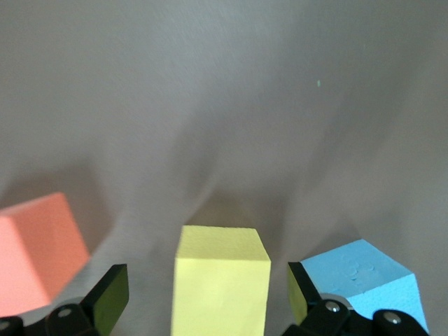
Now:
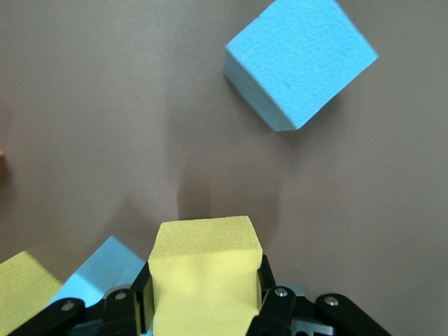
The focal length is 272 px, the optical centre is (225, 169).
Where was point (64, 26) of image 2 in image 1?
[188, 182]
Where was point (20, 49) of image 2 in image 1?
[143, 184]
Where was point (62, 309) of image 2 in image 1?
on the gripper
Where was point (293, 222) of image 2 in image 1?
out of view
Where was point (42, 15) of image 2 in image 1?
[174, 166]
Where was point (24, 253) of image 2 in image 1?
out of view
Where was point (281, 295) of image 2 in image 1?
on the gripper
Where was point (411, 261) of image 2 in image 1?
out of view
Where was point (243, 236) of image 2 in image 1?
moved
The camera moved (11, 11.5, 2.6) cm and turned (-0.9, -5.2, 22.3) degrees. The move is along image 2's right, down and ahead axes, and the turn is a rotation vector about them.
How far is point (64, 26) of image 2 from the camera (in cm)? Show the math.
In image 1: (188, 182)
Lens distortion: small
With the camera's turn undone = (188, 182) rotated by (0.9, 5.2, -22.3) degrees = (219, 186)
Parallax in y = 186 - 26 = 160 px
Pixels from centre = 186 - 169 = 17 px
Depth = (focal length × move down - pixels from centre × move ahead) / parallax = (272 × 11.5 - 17 × 2.6) / 160 = (3128 - 44.2) / 160 = 3083.8 / 160 = 19.3 cm
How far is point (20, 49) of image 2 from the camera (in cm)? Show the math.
In image 1: (143, 184)
Lens distortion: small
With the camera's turn undone = (143, 184) rotated by (0.9, 5.2, -22.3) degrees = (179, 204)
Parallax in x = 179 - 20 = 159 px
Pixels from centre = 179 - 225 = -46 px
Depth = (focal length × move right - pixels from centre × move ahead) / parallax = (272 × 11 - (-46) × 2.6) / 159 = (2992 - (-119.6)) / 159 = 3111.6 / 159 = 19.6 cm
